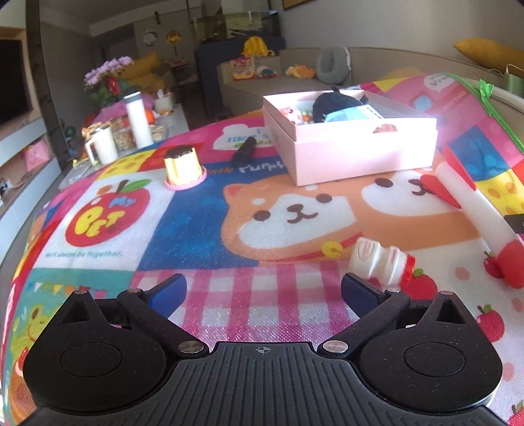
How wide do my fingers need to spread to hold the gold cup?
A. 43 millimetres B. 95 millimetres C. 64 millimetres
A
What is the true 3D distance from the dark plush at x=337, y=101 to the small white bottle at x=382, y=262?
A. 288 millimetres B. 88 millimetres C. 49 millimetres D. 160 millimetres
A
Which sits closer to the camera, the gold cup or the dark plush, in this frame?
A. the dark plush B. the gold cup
B
